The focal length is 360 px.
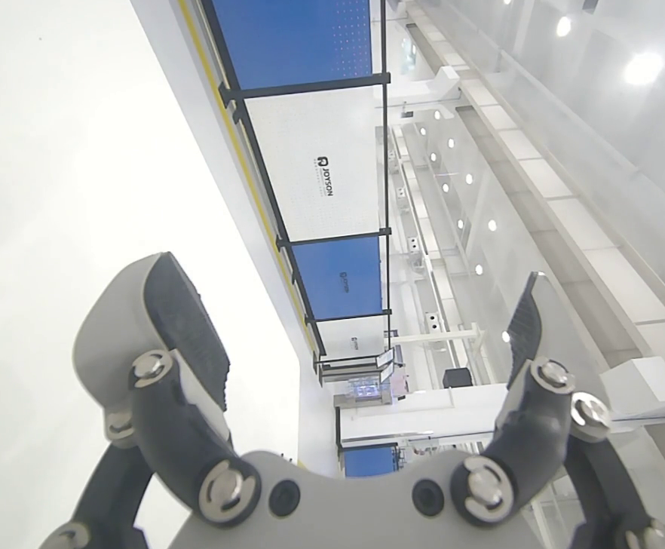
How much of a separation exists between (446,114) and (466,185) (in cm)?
122.5

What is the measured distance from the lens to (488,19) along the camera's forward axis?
15.199ft

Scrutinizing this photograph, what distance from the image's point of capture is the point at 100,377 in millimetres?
86

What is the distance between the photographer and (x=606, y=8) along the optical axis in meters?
2.881

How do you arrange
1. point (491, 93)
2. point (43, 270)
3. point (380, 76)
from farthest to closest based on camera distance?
point (491, 93) > point (380, 76) > point (43, 270)

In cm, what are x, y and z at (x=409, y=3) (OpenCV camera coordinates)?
(148.1, -520.5, 613.9)

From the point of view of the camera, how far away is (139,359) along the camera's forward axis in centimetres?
8.3

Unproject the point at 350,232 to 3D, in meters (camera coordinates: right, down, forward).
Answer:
(0.164, -0.372, 3.001)

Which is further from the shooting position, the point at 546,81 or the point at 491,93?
the point at 491,93

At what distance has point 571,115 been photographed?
3562 millimetres

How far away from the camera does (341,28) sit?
190.7cm

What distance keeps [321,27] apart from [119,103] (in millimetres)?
2039

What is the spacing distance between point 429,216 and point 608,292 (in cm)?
336.2

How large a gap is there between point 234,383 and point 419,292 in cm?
533.7

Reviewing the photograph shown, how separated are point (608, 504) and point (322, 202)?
278.4 centimetres

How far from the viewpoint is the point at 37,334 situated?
0.780 ft

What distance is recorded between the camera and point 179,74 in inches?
67.55

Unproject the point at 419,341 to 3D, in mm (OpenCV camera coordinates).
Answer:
(1304, 998, 5051)

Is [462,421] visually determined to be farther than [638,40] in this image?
Yes

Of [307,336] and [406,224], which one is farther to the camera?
[406,224]

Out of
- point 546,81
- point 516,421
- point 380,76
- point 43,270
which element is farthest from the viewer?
point 546,81

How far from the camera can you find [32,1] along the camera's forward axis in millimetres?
241

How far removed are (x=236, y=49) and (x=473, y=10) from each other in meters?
4.940
